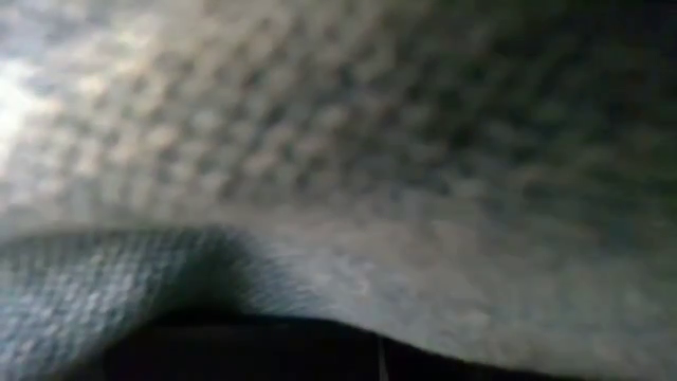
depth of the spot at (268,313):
65 mm
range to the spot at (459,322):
52 mm
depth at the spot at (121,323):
56 mm
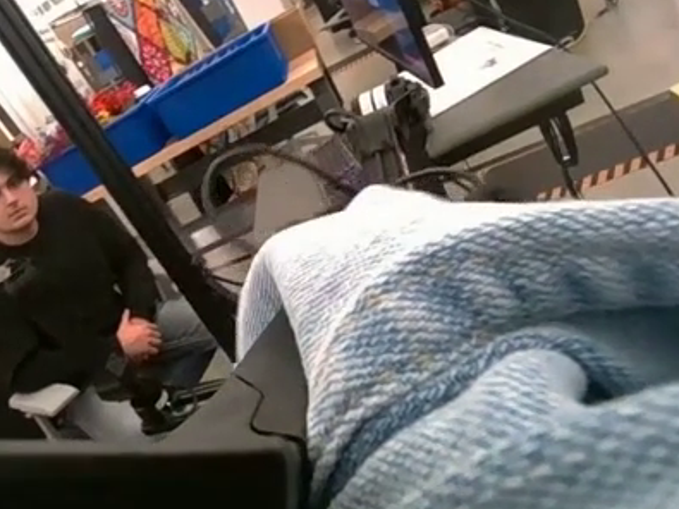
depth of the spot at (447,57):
1388 mm
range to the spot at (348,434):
69 mm
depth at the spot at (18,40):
571 mm
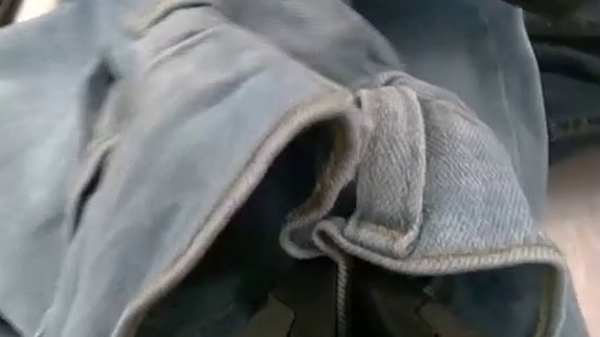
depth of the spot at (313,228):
97 mm
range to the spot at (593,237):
275 mm
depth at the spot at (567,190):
292 mm
